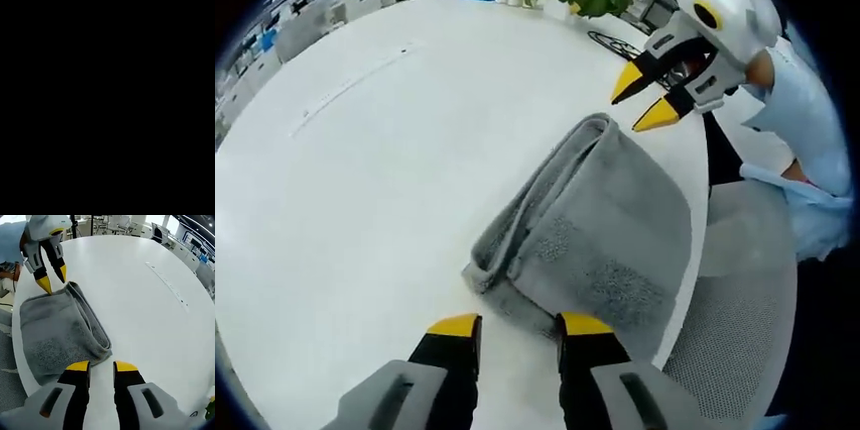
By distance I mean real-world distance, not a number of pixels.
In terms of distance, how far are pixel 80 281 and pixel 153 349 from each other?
266mm

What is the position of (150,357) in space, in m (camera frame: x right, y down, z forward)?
(0.099, 0.079, 0.192)

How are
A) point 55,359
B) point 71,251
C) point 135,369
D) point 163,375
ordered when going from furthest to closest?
point 71,251 > point 163,375 > point 55,359 > point 135,369

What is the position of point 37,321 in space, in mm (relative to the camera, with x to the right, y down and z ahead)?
(-140, 0, 152)

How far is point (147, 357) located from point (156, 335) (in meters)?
0.06

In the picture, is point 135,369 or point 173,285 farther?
point 173,285

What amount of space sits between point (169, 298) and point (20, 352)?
477mm

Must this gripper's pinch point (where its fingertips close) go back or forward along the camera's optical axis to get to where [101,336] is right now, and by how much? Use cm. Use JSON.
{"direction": "forward", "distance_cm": 4.3}

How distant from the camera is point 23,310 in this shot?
0.15 m

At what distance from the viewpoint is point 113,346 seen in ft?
0.63

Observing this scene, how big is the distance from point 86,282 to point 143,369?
267mm

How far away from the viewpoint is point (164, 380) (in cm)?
17.2

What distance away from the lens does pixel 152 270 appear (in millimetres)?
324

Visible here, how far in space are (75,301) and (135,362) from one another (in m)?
0.18

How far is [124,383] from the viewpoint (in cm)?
6.3

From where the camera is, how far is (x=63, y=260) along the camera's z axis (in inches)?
6.70

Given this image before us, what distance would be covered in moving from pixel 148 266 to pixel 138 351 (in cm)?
35.0

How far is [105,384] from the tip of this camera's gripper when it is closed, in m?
0.08

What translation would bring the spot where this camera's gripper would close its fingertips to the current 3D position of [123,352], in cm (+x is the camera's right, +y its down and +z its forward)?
(3.5, 1.1, 6.1)

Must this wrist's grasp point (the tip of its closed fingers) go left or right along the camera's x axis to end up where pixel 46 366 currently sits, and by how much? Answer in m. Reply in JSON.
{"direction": "left", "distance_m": 0.097}

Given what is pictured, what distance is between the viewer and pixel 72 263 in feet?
0.94

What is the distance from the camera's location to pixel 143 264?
0.33m

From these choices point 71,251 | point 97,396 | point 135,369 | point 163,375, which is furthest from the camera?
point 71,251

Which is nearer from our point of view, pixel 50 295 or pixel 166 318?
pixel 50 295

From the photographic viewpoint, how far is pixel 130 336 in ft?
0.67

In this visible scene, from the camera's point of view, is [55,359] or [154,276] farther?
[154,276]

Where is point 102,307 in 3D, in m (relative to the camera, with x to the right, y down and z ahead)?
(-0.011, -0.037, 0.225)
